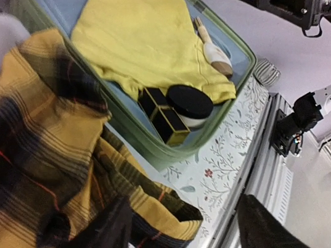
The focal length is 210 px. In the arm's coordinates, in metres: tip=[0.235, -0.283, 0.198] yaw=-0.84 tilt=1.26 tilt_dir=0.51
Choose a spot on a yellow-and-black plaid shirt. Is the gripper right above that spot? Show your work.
Yellow-and-black plaid shirt: at (45, 127)
Going straight down, the gripper lands at: (100, 229)
Offset right in the picture: about -0.084 m
Offset up in the picture: about 0.052 m
Picture right, in the arm's axes = (cos(yaw), sin(yaw)) = (cos(-0.84), sin(-0.84)) = (0.667, -0.745)
Picture up, in the arm's axes = (-sin(yaw), cos(yaw)) = (0.745, 0.667)
Move = offset right * picture right + offset up * picture up = -0.084 * (0.667, -0.745) + 0.052 * (0.745, 0.667) = (-0.017, 0.097) m
Target = tip + move = (0.235, -0.283) + (-0.017, 0.097) = (0.218, -0.186) m
Distance to move = sqrt((-0.017)^2 + 0.097^2) = 0.098 m
Lined up (within 0.02 m)? 0.098 >= 0.02, so no
